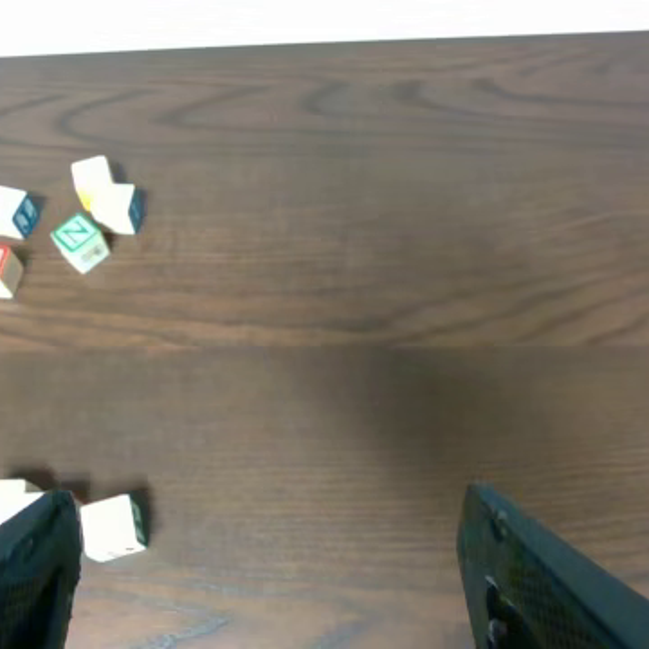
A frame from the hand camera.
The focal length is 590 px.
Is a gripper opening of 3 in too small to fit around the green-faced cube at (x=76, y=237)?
no
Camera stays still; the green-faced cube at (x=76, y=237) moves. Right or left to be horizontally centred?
right
